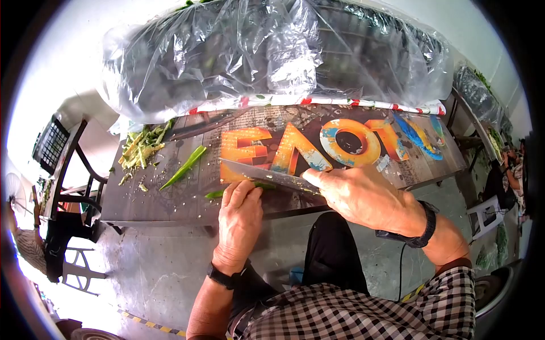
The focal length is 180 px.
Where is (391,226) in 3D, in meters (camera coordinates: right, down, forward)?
(0.140, 0.060, 0.163)

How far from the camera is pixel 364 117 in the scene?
15.91 inches

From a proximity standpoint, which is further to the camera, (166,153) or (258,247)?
(258,247)

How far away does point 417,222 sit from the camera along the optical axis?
149mm

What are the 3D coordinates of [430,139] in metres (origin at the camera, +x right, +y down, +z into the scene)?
(0.502, -0.113, 0.372)

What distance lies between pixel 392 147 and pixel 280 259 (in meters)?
0.827

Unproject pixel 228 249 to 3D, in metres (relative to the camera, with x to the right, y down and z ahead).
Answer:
(-0.069, 0.117, 0.255)

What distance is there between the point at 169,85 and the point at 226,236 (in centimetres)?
45.1

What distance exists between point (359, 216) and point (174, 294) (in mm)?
1218

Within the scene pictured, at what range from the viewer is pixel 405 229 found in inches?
6.12

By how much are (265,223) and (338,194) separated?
78.1cm

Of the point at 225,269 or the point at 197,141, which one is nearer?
the point at 225,269

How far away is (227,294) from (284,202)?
0.195 metres

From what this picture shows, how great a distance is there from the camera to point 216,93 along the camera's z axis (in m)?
0.371

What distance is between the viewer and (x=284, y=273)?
2.867 feet

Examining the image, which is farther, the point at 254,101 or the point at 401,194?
the point at 254,101

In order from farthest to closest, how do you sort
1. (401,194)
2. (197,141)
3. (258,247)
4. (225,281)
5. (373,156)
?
1. (258,247)
2. (197,141)
3. (373,156)
4. (225,281)
5. (401,194)

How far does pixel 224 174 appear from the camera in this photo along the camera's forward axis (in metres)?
0.337

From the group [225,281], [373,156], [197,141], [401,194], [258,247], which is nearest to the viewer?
[401,194]

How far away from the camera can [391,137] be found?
0.371 meters

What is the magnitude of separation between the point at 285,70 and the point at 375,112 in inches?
11.03

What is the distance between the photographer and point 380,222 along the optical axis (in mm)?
168

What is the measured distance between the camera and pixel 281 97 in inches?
15.77
